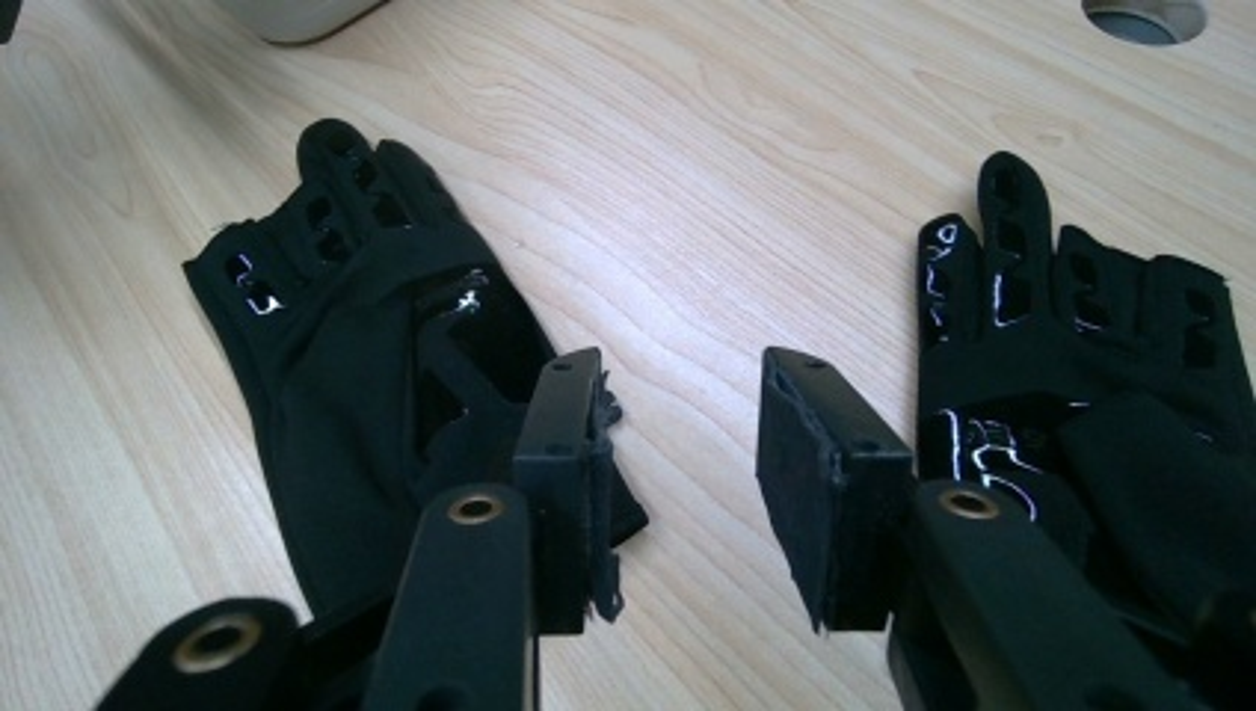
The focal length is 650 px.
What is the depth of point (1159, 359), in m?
0.19
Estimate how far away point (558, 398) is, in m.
0.09
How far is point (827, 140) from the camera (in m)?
0.26
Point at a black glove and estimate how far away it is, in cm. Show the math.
Location: (380, 336)
Opposite edges: (247, 395), (520, 296)
Apparent size = sqrt((520 - 247)^2 + (395 - 296)^2) = 290 px
Physical size: about 9.5 cm
Depth = focal length * physical size / apparent size = 650 * 9.5 / 290 = 21.3 cm
